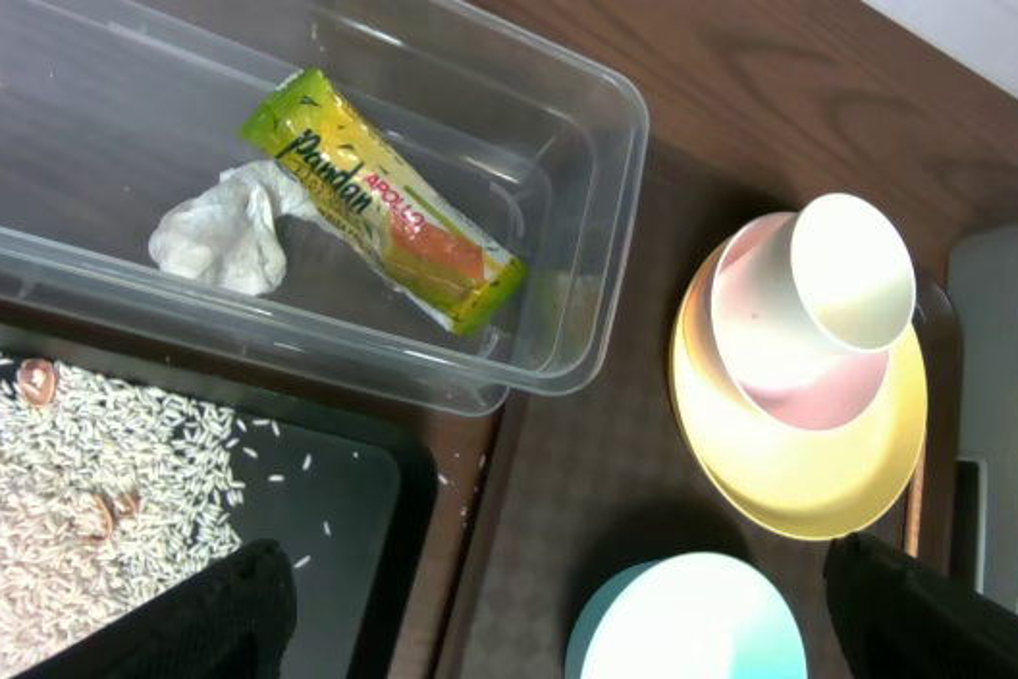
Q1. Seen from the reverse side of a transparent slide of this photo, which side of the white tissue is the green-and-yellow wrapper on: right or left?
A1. Left

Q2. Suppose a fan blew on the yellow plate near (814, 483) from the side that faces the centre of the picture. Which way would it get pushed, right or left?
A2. Right

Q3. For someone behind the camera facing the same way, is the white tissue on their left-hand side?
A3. Yes

